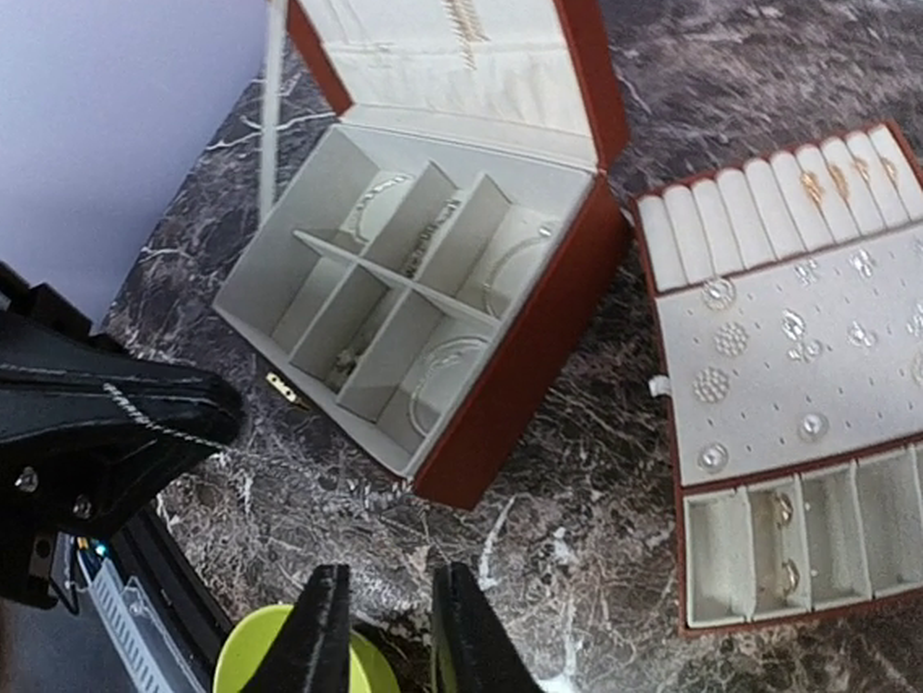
how far to the box lid from the fingertips
Roughly is fine. Don't use digits.

Twenty-seven centimetres.

